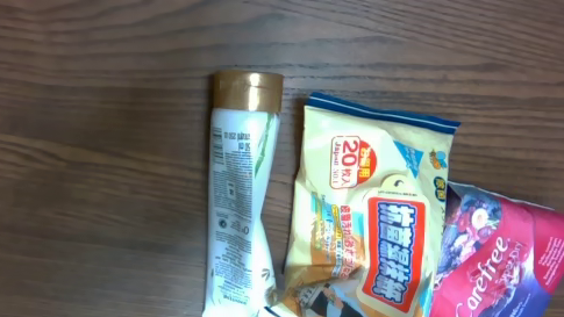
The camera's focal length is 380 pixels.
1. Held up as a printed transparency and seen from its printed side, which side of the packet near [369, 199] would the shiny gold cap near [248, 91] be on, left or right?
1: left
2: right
1
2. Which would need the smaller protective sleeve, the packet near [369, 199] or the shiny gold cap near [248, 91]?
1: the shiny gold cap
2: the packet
1
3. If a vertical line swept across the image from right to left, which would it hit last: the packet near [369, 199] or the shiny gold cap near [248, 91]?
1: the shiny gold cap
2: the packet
1
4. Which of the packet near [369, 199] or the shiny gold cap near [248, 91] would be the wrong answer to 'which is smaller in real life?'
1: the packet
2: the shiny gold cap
1
